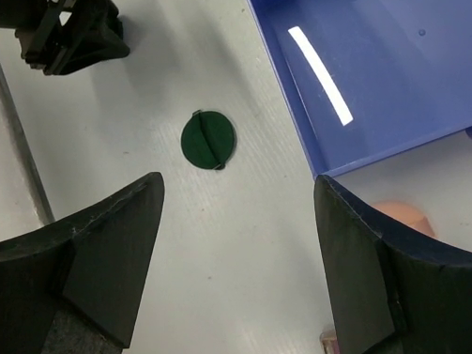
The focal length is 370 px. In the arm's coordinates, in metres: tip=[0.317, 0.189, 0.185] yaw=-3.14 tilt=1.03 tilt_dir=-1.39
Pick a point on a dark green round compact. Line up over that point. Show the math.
Dark green round compact: pixel (208, 138)
Where the gripper would land: (303, 185)
Error right in the picture ≈ -0.085 m
Error up in the picture ≈ 0.041 m
Picture right, in the arm's axes = (cos(yaw), sin(yaw)) = (cos(-3.14), sin(-3.14)) = (-1.000, -0.002)
Picture up, in the arm's axes = (-sin(yaw), cos(yaw)) = (0.002, -1.000)
Move = error right × picture right + error up × picture up = -0.085 × (-1.000, -0.002) + 0.041 × (0.002, -1.000) = (0.085, -0.041) m
New position = tip + move = (0.317, 0.189) + (0.085, -0.041) = (0.402, 0.148) m
Distance to move = √(0.085² + (-0.041)²) = 0.094 m
Lined up before moving (within 0.02 m)? 0.094 ≥ 0.02, so no
